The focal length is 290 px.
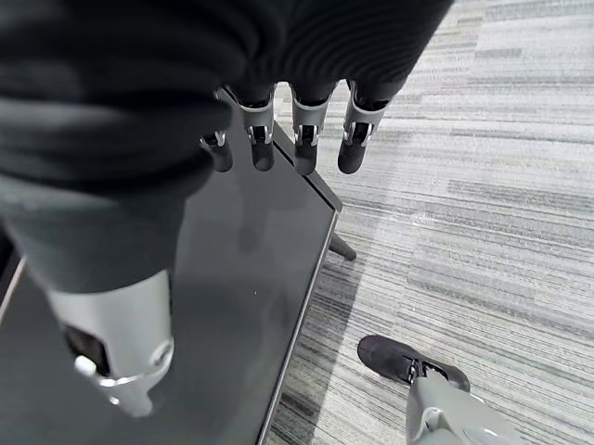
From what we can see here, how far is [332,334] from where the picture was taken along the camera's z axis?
0.62 m

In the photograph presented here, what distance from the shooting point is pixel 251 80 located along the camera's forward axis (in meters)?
0.08

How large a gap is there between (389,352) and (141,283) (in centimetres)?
55.3

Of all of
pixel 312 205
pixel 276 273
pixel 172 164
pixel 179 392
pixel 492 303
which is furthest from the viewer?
pixel 492 303

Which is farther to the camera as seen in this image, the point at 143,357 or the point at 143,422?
the point at 143,422

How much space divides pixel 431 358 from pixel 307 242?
0.34 m

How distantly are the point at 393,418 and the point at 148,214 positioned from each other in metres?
0.61

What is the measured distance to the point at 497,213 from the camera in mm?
536

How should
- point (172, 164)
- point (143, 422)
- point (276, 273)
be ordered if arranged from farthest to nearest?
point (276, 273)
point (143, 422)
point (172, 164)

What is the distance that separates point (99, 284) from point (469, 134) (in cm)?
72.0

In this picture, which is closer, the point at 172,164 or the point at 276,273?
the point at 172,164

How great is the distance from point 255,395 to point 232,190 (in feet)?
0.87

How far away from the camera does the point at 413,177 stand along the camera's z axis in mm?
634

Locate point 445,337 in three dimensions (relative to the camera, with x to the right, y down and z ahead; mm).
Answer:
(290, 182, 520)

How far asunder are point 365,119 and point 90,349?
0.410 ft

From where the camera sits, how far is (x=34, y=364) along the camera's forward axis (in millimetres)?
155

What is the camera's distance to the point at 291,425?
60.5cm

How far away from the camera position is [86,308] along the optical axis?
6.5 centimetres

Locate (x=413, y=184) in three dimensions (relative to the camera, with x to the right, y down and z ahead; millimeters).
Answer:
(281, -108, 629)

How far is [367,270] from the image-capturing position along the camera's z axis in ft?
2.05

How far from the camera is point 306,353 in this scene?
0.64 m

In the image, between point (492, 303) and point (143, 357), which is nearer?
point (143, 357)

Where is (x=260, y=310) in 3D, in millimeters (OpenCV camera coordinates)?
(-25, 84, 326)
